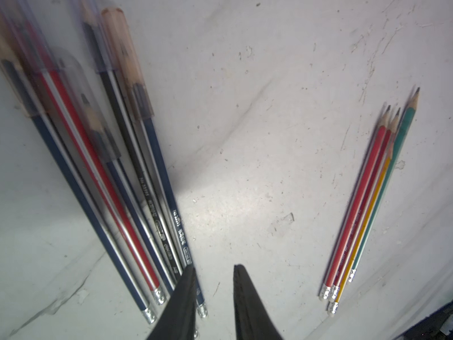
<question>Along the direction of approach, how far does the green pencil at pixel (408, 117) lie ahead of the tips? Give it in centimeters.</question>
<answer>10.4</answer>
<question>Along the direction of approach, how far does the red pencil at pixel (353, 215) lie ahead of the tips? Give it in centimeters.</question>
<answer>7.8</answer>
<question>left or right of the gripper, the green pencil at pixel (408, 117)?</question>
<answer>right</answer>
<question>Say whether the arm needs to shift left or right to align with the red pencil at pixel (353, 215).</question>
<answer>right</answer>
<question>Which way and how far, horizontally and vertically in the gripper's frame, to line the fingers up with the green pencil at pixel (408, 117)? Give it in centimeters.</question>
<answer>right by 16.5, up by 5.0</answer>
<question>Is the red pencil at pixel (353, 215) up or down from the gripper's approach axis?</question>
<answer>down</answer>
